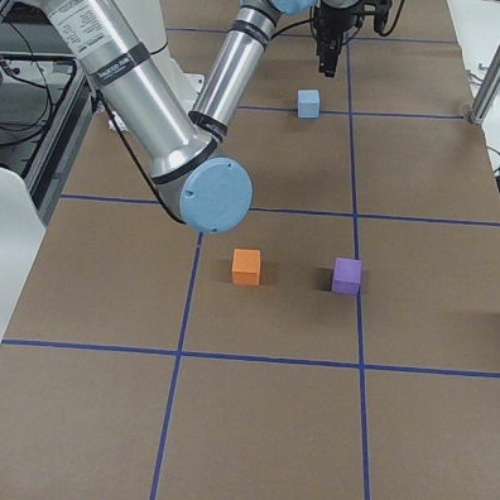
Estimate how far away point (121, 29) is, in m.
0.61
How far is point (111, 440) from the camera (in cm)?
92.0
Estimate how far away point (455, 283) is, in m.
1.12
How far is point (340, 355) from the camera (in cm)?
102.1
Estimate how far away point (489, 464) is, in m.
0.90
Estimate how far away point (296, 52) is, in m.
1.64
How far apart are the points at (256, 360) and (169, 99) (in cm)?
59.9
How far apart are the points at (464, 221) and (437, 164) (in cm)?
20.5
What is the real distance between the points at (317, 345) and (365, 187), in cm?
47.9
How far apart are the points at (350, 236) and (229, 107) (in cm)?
50.7
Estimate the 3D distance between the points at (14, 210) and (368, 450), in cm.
125.9
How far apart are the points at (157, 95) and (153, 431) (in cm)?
66.1
